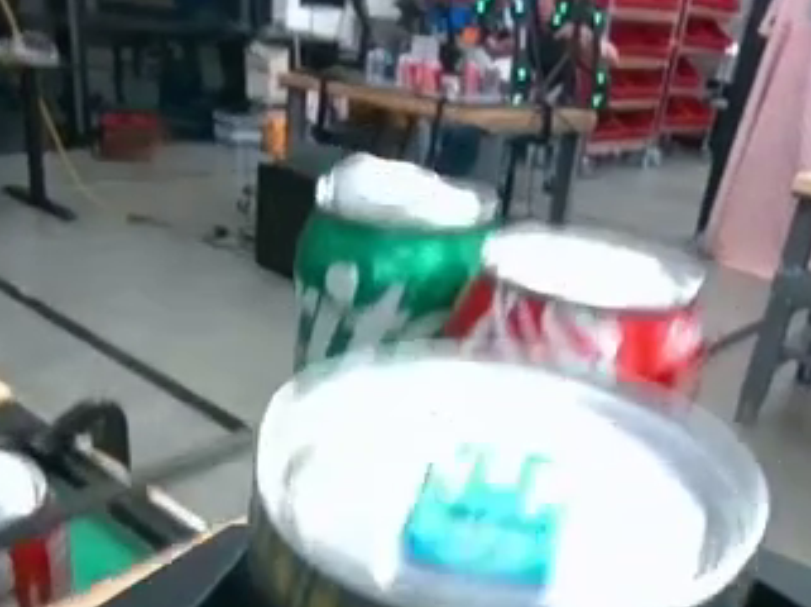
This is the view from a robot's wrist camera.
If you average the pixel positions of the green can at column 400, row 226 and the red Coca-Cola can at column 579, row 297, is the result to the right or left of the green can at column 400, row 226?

right

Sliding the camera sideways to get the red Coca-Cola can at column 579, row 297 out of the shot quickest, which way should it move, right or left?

left

